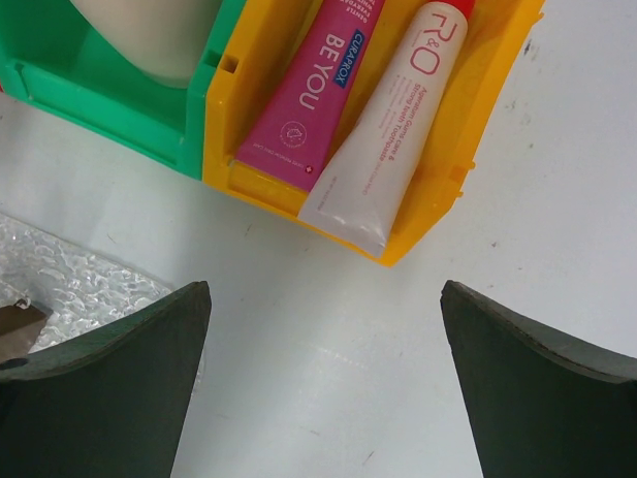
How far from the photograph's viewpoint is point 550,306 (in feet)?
0.86

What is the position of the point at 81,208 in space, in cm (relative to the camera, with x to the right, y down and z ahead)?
(-15.6, -2.0, 26.6)

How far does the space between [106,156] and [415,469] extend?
0.969 ft

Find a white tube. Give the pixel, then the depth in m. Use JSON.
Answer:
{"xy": [390, 138], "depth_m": 0.209}

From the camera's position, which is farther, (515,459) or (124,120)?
(124,120)

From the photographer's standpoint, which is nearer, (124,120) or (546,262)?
(124,120)

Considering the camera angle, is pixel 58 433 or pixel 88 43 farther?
pixel 88 43

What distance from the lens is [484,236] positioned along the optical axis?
0.26m

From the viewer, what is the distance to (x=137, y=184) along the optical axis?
26.5cm

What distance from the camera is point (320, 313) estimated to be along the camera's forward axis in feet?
0.88

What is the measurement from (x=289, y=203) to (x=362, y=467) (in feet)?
0.63

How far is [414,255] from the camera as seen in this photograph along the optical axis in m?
0.26

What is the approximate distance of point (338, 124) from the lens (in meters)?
0.22

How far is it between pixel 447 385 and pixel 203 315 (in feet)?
0.63

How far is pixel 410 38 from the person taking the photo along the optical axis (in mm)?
217

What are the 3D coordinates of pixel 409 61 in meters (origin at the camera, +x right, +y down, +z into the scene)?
(0.048, -0.094, 0.212)

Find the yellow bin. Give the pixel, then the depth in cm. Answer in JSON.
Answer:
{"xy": [478, 108], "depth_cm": 18.0}

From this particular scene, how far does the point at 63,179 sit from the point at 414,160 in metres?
0.22

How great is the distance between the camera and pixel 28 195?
0.873 ft

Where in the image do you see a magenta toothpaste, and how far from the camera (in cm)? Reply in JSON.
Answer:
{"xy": [308, 92], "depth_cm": 21.1}
